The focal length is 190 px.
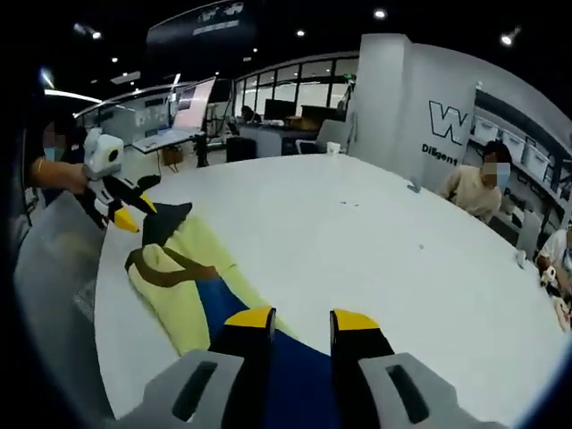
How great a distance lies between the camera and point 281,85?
400.6 cm

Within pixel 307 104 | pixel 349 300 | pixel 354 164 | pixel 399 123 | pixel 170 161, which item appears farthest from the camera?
pixel 307 104

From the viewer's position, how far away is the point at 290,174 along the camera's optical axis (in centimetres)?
63.3

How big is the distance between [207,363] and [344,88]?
404.6 centimetres

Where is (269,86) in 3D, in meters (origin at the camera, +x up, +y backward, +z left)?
(3.877, -4.283, 0.736)

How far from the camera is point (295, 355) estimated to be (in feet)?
0.519

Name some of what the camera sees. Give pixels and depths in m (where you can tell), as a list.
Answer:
- blue sheet (299, 375): 0.139 m
- yellow garment (179, 290)

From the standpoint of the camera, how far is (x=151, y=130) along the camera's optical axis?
13.251 feet

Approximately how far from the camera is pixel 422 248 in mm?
352

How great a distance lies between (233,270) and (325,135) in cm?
235.0

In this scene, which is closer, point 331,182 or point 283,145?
point 331,182

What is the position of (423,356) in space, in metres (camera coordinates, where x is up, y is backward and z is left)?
(-0.170, -0.155, -0.163)

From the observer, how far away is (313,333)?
0.192m

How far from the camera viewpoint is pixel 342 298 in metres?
0.238

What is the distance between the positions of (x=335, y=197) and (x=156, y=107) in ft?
21.719

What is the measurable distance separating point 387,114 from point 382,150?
1.660ft

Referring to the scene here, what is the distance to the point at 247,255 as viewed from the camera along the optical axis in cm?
29.1

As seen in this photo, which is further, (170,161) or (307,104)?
(307,104)
